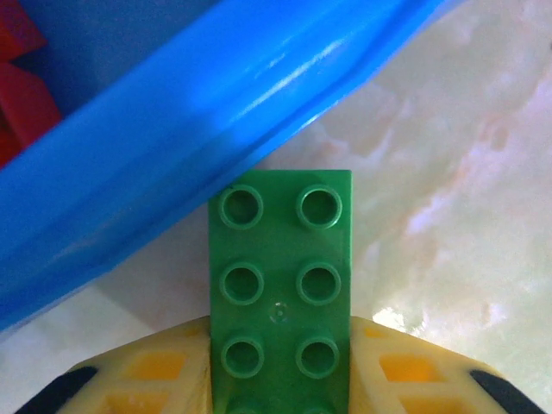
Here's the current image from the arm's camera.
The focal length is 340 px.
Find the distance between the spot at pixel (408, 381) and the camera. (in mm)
65 mm

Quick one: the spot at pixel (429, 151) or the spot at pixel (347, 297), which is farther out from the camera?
the spot at pixel (429, 151)

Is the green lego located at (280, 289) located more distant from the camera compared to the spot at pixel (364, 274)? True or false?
false

